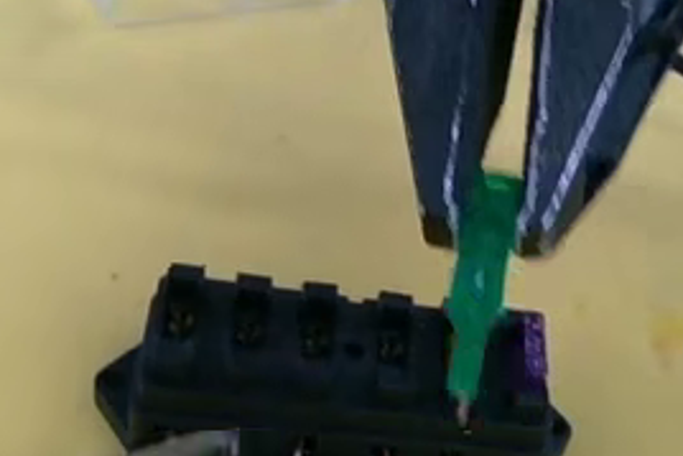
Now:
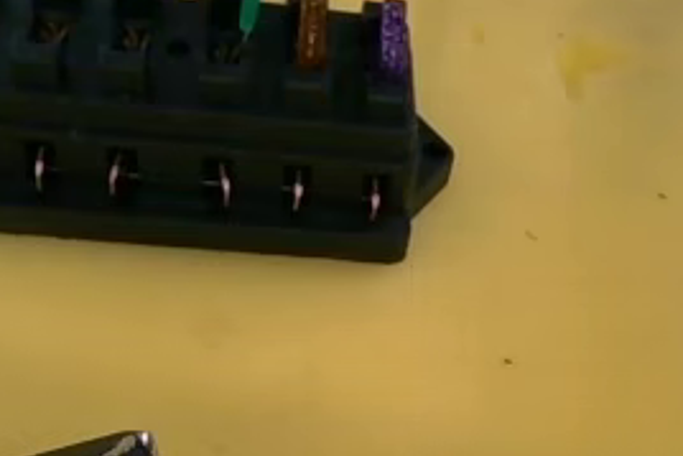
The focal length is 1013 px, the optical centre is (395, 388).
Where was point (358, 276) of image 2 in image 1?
out of view
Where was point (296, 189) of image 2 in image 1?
out of view
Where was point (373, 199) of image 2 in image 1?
out of view
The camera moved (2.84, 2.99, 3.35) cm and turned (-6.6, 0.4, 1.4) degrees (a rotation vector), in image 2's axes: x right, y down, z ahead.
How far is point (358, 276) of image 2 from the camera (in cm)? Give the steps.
In image 1: out of view, so can't triangulate
Estimated depth ~ 20.5 cm
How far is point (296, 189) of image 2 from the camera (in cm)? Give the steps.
In image 1: out of view, so can't triangulate
Estimated depth ~ 19.0 cm
